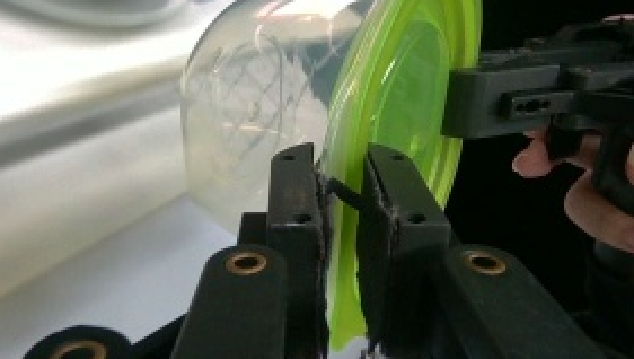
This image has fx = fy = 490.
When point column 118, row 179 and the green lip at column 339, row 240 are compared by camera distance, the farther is point column 118, row 179.
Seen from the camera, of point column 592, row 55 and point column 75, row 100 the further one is point column 75, row 100.
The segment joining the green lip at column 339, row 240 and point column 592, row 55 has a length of 15 cm.
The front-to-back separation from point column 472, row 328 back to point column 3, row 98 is 28 cm.
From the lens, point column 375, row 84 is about 11 cm away.
